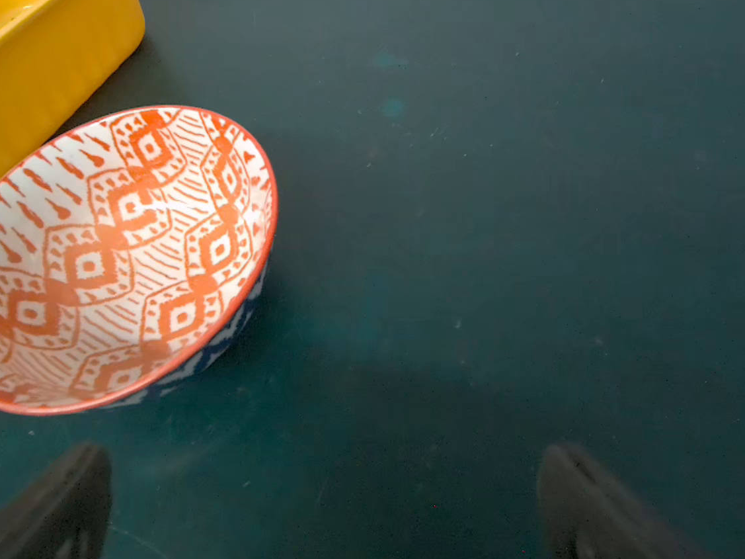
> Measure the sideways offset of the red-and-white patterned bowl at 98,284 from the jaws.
Left by 9.4 cm
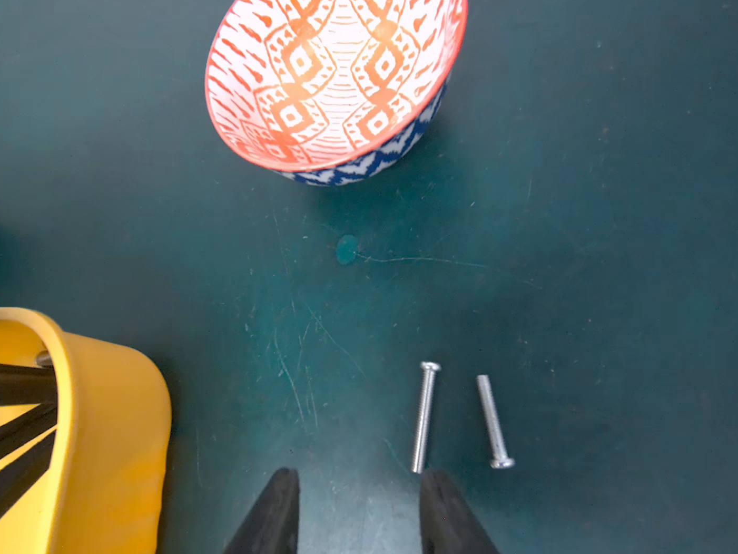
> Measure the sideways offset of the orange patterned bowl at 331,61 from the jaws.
Left by 1.1 cm
